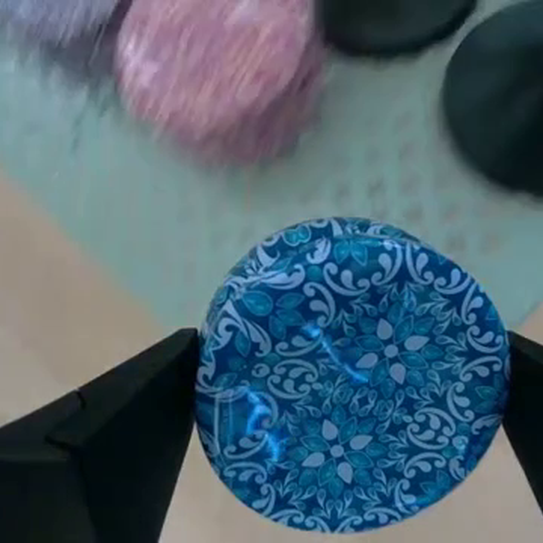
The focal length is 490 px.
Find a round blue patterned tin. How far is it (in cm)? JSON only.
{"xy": [352, 371], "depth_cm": 8.8}
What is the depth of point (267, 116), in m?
0.144
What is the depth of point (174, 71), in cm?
14.3
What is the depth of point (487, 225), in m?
0.155
